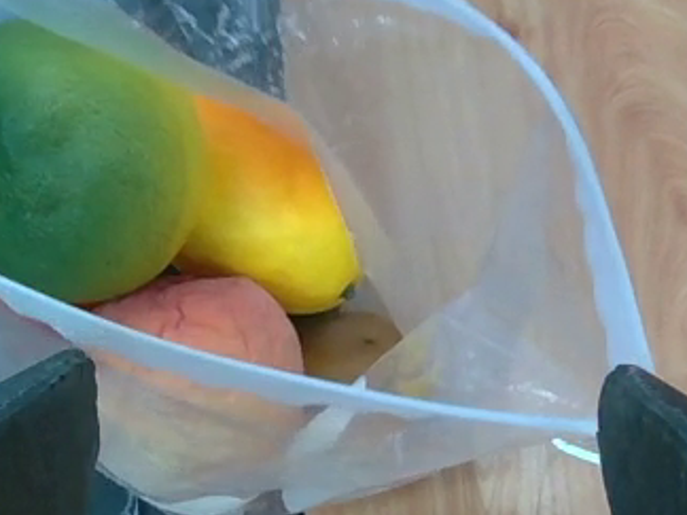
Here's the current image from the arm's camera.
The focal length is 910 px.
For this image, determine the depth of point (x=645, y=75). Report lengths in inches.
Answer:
16.2 inches
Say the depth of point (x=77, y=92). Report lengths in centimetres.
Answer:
19.5 centimetres
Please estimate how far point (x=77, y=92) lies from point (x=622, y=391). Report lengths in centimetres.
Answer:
12.8 centimetres
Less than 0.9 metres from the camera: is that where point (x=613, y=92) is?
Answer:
yes
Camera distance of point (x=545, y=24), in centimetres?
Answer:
44.0 centimetres
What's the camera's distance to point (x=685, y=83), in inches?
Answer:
15.9 inches
